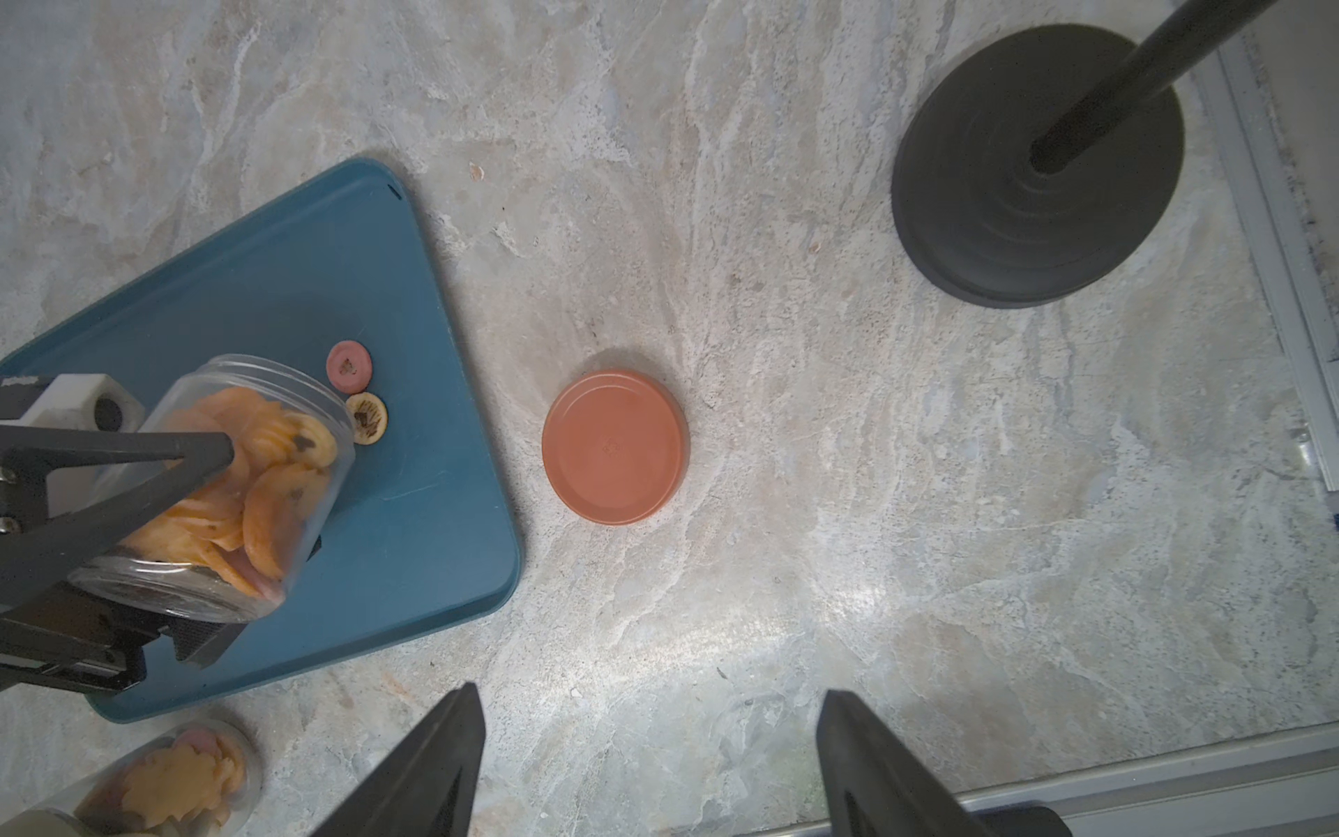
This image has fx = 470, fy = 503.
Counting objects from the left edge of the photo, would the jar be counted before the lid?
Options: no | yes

yes

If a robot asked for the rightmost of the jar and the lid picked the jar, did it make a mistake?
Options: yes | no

yes

